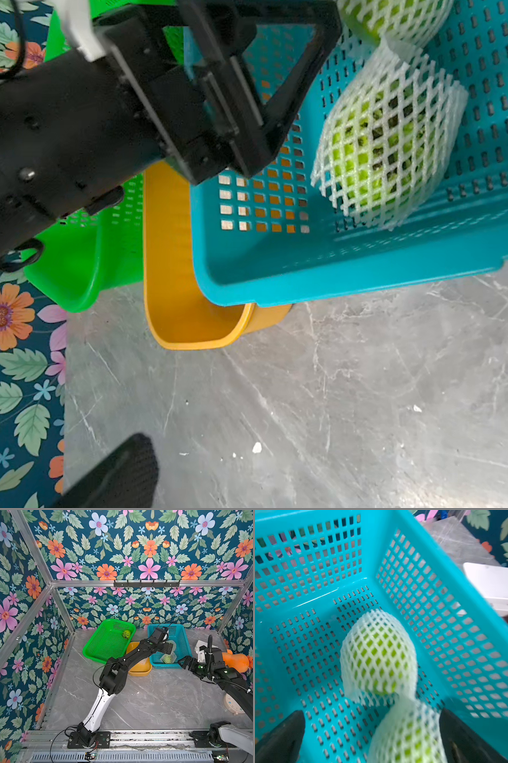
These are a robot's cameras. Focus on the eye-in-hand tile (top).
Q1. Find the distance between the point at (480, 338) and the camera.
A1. 22.7 cm.

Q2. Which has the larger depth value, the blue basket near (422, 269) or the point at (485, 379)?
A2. The point at (485, 379).

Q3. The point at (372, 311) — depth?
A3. 28.9 cm.

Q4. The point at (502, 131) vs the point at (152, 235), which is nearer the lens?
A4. The point at (502, 131).

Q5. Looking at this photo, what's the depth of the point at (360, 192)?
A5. 22.3 cm.

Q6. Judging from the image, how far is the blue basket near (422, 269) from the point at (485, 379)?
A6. 12.4 cm.

